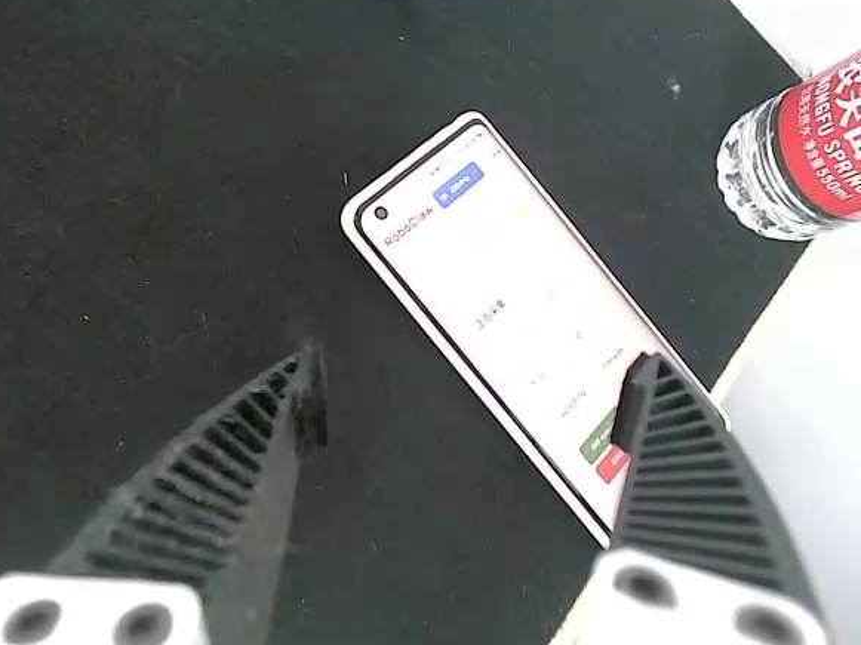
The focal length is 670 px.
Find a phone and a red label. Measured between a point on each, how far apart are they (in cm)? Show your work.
Phone: at (461, 230), depth ≈ 24.4 cm
Red label: at (820, 111), depth ≈ 24.7 cm
Offset across the image ≈ 13.9 cm
Depth offset = 24.7 - 24.4 = 0.3 cm
Total distance = √(offset across the image² + depth offset²) = √(13.9² + 0.3²) = 13.9 cm
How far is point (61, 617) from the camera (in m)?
0.071
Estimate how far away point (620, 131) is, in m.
0.280
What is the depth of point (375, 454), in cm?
22.3
